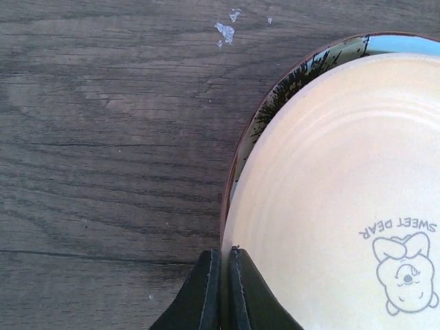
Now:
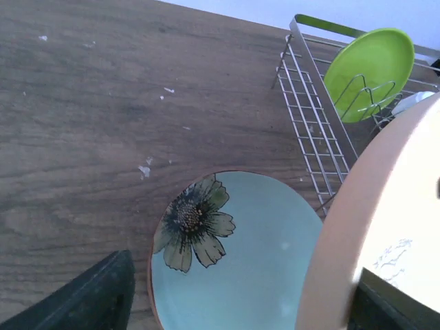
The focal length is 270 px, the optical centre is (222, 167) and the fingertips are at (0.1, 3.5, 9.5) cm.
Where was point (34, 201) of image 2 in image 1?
[49, 67]
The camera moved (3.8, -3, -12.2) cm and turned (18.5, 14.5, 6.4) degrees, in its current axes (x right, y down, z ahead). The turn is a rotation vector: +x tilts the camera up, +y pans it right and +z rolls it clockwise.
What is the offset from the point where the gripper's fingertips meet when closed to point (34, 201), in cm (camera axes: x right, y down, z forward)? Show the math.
Same point in image 1: (49, 67)
Lens distortion: small
Without the rotation = (49, 67) rotated by (-18.5, -14.5, -6.4) degrees = (-61, 174)
Shift in x = -61 - 34 = -95 px
Pixels from centre = -61 - 222 = -283 px
Depth = (focal length × move right - pixels from centre × move ahead) / shift = (270 × 3.8 - (-283) × (-12.2)) / (-95) = (1026 - 3452.6) / (-95) = -2426.6 / (-95) = 25.5 cm
Right of the camera ≈ -18.1 cm
Down from the camera ≈ 3.3 cm
Offset = (right, down, depth) - fingertips = (-18.1, 3.3, 25.5) - (0.1, 3.5, 9.5) = (-18.2, -0.2, 16.0) cm
Between the fingers? no
